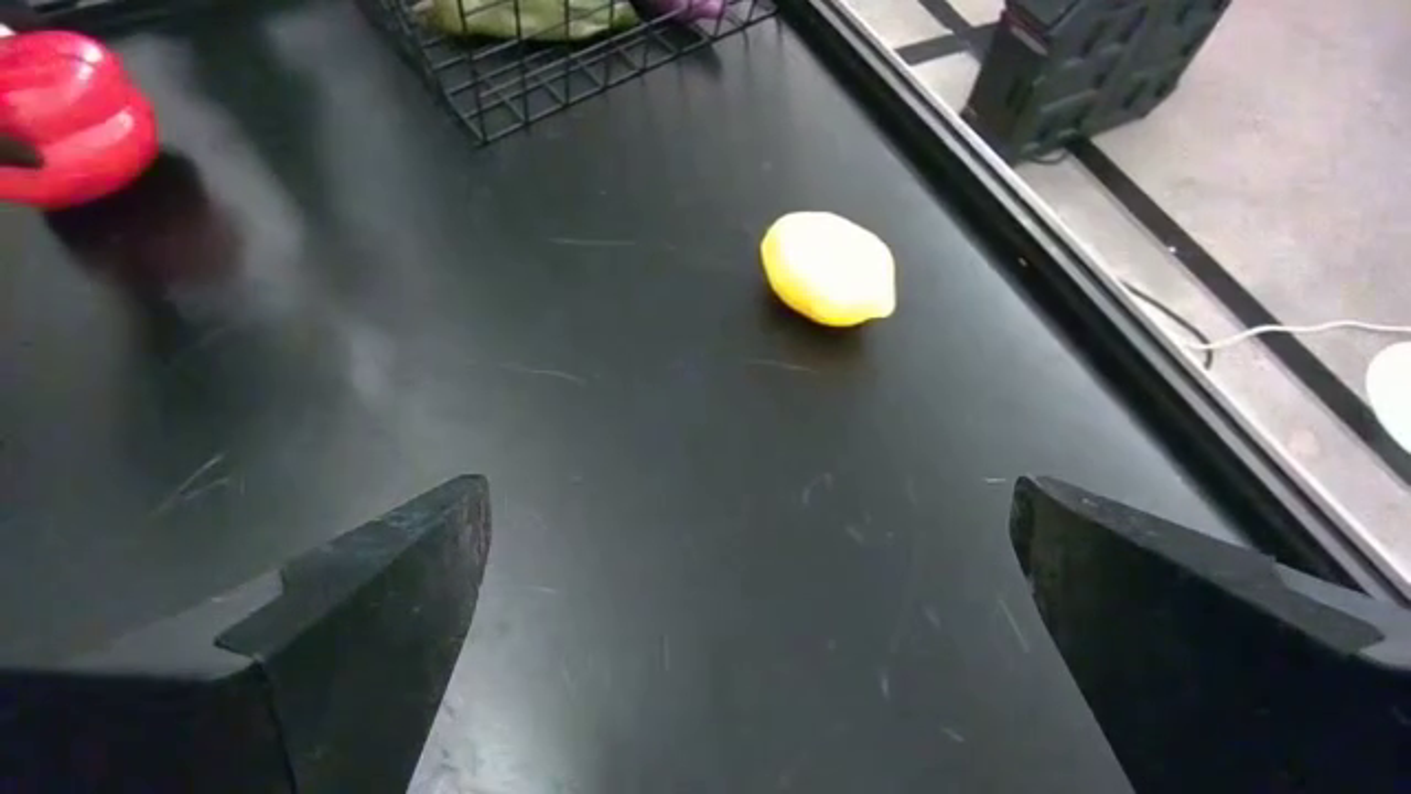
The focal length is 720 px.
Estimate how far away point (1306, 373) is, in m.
1.36
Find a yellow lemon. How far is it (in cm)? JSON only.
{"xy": [830, 267], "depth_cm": 33.6}
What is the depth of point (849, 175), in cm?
42.2
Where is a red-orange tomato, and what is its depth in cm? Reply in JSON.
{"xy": [76, 109], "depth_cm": 34.7}
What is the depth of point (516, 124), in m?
0.43
